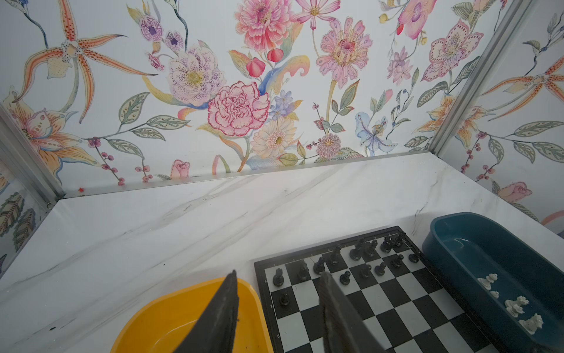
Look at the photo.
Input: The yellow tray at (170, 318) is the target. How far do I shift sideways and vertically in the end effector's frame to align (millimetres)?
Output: left by 143 millimetres and down by 194 millimetres
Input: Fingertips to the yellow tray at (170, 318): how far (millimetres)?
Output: 259 millimetres
